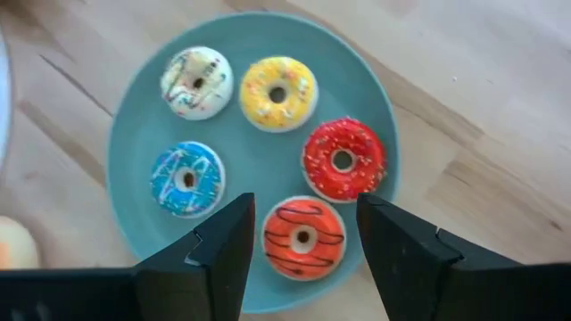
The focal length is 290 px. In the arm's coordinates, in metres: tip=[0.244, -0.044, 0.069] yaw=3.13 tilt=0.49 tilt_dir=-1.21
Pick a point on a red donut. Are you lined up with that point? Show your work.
Red donut: at (343, 160)
Going straight down, the gripper lands at: (322, 200)
Offset right in the image ≈ 0.013 m
Offset up in the image ≈ 0.024 m
Image right, in the arm's axes = (cos(yaw), sin(yaw)) = (cos(3.13), sin(3.13)) = (-1.000, 0.012)
Image up, in the arm's axes = (-sin(yaw), cos(yaw)) = (-0.012, -1.000)
Move = offset right × image right + offset up × image up = 0.013 × (-1.000, 0.012) + 0.024 × (-0.012, -1.000) = (-0.013, -0.024) m
Target = tip + move = (0.244, -0.044) + (-0.013, -0.024) = (0.231, -0.068) m
Length of the move = √((-0.013)² + (-0.024)²) = 0.027 m
Lined up (within 0.02 m)? 0.027 ≥ 0.02, so no
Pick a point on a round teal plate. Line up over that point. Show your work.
Round teal plate: at (134, 222)
Going straight down, the gripper lands at: (322, 200)
Offset right in the image ≈ -0.125 m
Offset up in the image ≈ -0.016 m
Image right, in the arm's axes = (cos(yaw), sin(yaw)) = (cos(3.13), sin(3.13)) = (-1.000, 0.012)
Image up, in the arm's axes = (-sin(yaw), cos(yaw)) = (-0.012, -1.000)
Move = offset right × image right + offset up × image up = -0.125 × (-1.000, 0.012) + (-0.016) × (-0.012, -1.000) = (0.125, 0.015) m
Target = tip + move = (0.244, -0.044) + (0.125, 0.015) = (0.369, -0.029) m
Length of the move = √(0.125² + 0.015²) = 0.126 m
Lined up already (within 0.02 m)? 0.126 ≥ 0.02, so no
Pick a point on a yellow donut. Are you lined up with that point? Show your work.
Yellow donut: at (278, 94)
Going straight down, the gripper lands at: (322, 200)
Offset right in the image ≈ -0.027 m
Offset up in the image ≈ 0.066 m
Image right, in the arm's axes = (cos(yaw), sin(yaw)) = (cos(3.13), sin(3.13)) = (-1.000, 0.012)
Image up, in the arm's axes = (-sin(yaw), cos(yaw)) = (-0.012, -1.000)
Move = offset right × image right + offset up × image up = -0.027 × (-1.000, 0.012) + 0.066 × (-0.012, -1.000) = (0.026, -0.066) m
Target = tip + move = (0.244, -0.044) + (0.026, -0.066) = (0.270, -0.110) m
Length of the move = √(0.026² + (-0.066)²) = 0.071 m
Lined up (within 0.02 m)? 0.071 ≥ 0.02, so no
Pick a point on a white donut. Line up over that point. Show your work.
White donut: at (197, 82)
Going straight down, the gripper lands at: (322, 200)
Offset right in the image ≈ -0.079 m
Offset up in the image ≈ 0.075 m
Image right, in the arm's axes = (cos(yaw), sin(yaw)) = (cos(3.13), sin(3.13)) = (-1.000, 0.012)
Image up, in the arm's axes = (-sin(yaw), cos(yaw)) = (-0.012, -1.000)
Move = offset right × image right + offset up × image up = -0.079 × (-1.000, 0.012) + 0.075 × (-0.012, -1.000) = (0.078, -0.076) m
Target = tip + move = (0.244, -0.044) + (0.078, -0.076) = (0.322, -0.120) m
Length of the move = √(0.078² + (-0.076)²) = 0.109 m
Lined up already (within 0.02 m)? 0.109 ≥ 0.02, so no
